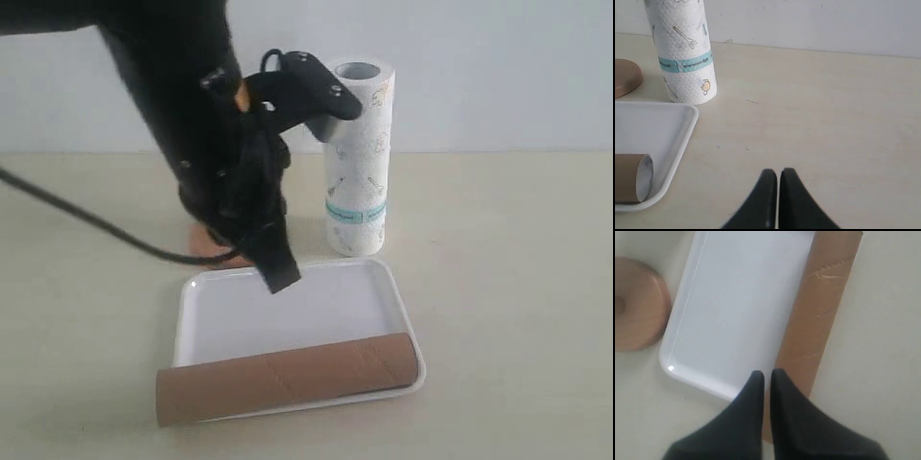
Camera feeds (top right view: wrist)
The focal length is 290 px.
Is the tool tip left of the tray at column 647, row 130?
no
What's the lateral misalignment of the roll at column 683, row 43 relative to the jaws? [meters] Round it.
0.13 m to the left, approximately.
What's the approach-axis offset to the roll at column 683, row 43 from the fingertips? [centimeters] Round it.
Estimated 32 cm.
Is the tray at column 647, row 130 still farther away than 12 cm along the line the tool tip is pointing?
yes
